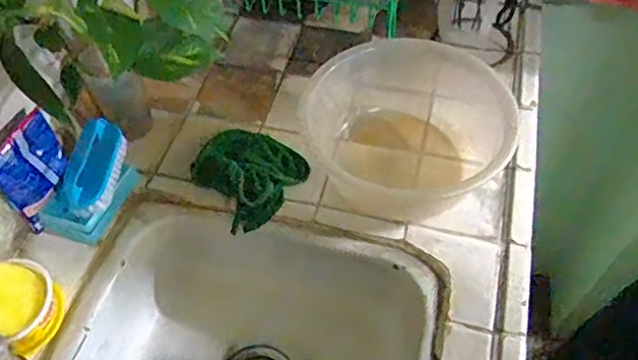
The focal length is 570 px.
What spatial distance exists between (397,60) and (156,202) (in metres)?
0.359

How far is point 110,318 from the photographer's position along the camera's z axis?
0.650 metres

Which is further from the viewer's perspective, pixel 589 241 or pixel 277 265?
pixel 589 241

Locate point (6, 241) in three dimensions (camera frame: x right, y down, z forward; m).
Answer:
(-0.354, 0.070, 0.646)

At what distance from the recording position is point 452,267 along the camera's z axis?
64.1cm

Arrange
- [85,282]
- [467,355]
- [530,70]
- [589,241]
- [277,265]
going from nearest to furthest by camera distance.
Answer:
[467,355]
[85,282]
[277,265]
[530,70]
[589,241]

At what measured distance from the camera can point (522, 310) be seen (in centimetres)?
60.4

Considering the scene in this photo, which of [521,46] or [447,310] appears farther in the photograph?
[521,46]

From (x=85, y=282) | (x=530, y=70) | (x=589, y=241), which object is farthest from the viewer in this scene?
(x=589, y=241)

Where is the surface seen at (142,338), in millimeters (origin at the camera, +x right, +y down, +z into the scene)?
(-213, 191, 687)

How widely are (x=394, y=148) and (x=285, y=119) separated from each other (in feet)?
0.514

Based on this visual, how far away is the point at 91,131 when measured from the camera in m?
0.674

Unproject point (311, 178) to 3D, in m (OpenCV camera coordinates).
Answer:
(-0.010, -0.002, 0.716)

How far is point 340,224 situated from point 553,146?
499 mm

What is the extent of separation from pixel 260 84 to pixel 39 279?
0.390 metres

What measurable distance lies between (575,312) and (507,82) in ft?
1.729

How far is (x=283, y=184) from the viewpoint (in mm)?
709

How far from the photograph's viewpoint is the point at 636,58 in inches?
33.89

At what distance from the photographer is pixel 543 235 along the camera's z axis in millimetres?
1060

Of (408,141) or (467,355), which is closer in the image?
(467,355)

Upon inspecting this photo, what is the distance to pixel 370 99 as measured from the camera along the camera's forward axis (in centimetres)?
83.2

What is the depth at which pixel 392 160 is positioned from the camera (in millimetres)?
715

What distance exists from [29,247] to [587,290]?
0.945 metres
